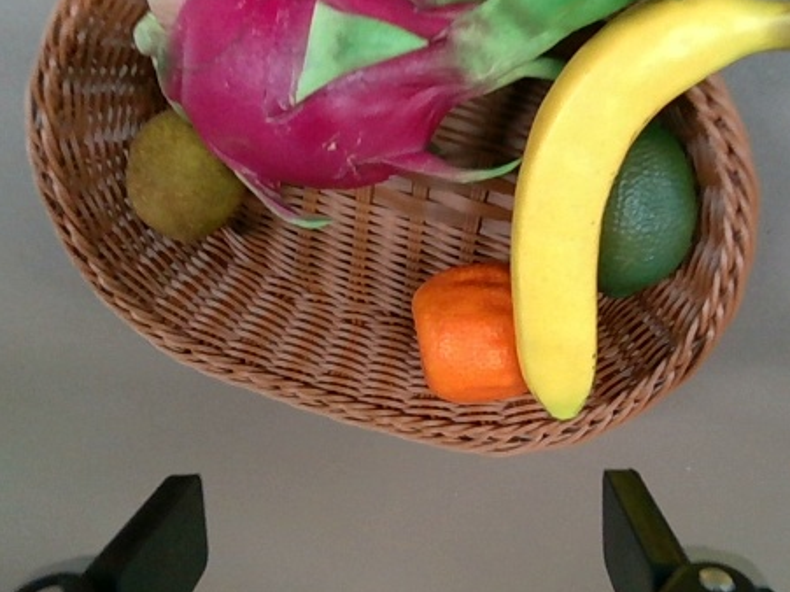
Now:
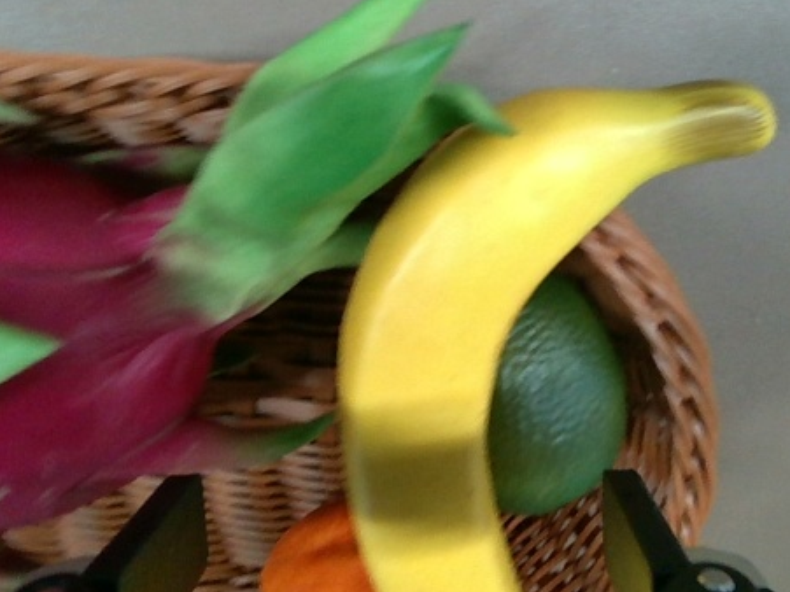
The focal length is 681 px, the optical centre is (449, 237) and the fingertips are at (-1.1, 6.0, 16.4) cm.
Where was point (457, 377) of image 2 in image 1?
[607, 144]
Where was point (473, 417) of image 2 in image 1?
[608, 174]
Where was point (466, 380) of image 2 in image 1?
[611, 148]
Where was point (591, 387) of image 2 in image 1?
[674, 207]
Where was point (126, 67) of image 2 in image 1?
out of view
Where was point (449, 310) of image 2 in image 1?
[614, 100]
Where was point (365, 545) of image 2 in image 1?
[519, 238]
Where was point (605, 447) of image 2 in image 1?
[670, 260]
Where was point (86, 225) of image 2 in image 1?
[406, 11]
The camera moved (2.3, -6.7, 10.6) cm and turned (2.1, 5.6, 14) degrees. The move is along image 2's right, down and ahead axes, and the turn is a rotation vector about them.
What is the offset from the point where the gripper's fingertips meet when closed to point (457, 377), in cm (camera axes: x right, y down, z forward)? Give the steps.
Match in image 1: (607, 144)
Lens distortion: small
Corrected for the turn = (607, 144) rotated by (-2.1, -5.6, -14) degrees = (515, 144)
Shift in y = 144 - 377 = -233 px
Pixels from centre = 144 - 237 = -93 px
Depth = (focal length * move down - pixels from centre * move ahead) / shift = (681 * (-6.7) - (-93) * 10.6) / (-233) = (-4562.7 - (-985.8)) / (-233) = -3576.9 / (-233) = 15.4 cm
Right of the camera = (x - centre x) * depth / focal length = (457 - 449) * 15.4 / 681 = 0.2 cm
Down from the camera = (y - centre y) * depth / focal length = (377 - 237) * 15.4 / 681 = 3.2 cm
Offset = (right, down, depth) - fingertips = (0.2, 3.2, 15.4) - (-1.1, 6.0, 16.4) = (1.3, -2.8, -1.0) cm
If I closed now, would that point be between the fingertips? no
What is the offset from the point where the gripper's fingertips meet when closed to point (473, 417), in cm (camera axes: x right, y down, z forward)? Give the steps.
Match in image 1: (608, 174)
Lens distortion: small
Corrected for the turn = (608, 174) rotated by (-2.1, -5.6, -14) degrees = (523, 172)
Shift in y = 172 - 417 = -245 px
Pixels from centre = 172 - 237 = -65 px
Depth = (focal length * move down - pixels from centre * move ahead) / shift = (681 * (-6.7) - (-65) * 10.6) / (-245) = (-4562.7 - (-689)) / (-245) = -3873.7 / (-245) = 15.8 cm
Right of the camera = (x - centre x) * depth / focal length = (473 - 449) * 15.8 / 681 = 0.6 cm
Down from the camera = (y - centre y) * depth / focal length = (417 - 237) * 15.8 / 681 = 4.2 cm
Offset = (right, down, depth) - fingertips = (0.6, 4.2, 15.8) - (-1.1, 6.0, 16.4) = (1.7, -1.8, -0.6) cm
If I closed now, would that point be between the fingertips? no
